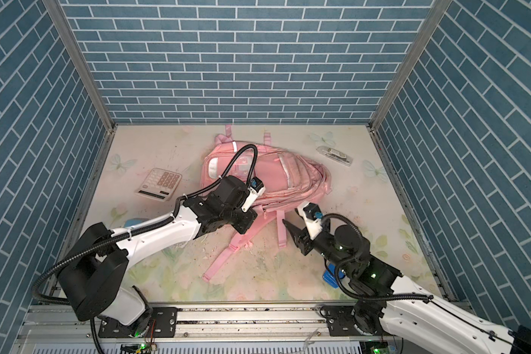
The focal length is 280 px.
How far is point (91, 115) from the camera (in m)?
1.135
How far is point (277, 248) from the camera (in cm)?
88.9
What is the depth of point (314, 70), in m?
1.063
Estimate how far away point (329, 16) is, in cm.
90.7
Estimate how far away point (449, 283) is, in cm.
86.3
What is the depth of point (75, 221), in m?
0.992
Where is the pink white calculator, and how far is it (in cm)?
(159, 184), 101.1 cm
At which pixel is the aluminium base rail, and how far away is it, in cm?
(195, 326), 75.5 cm
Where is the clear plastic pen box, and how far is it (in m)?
(338, 156), 1.114 m
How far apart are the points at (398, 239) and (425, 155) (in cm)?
30.2
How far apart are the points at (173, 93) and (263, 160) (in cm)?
46.7
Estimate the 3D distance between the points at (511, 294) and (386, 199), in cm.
40.2
